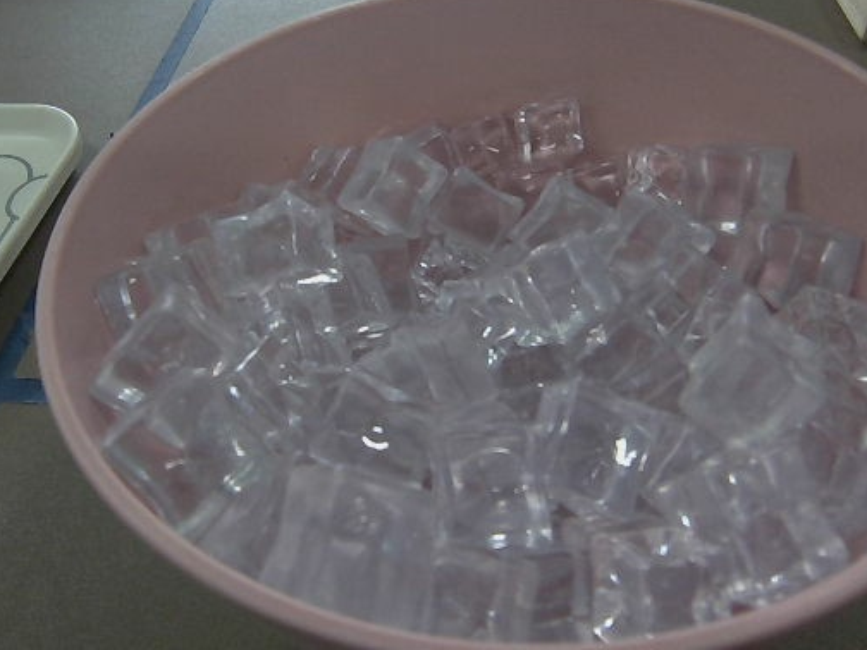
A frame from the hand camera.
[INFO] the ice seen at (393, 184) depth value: 24 centimeters
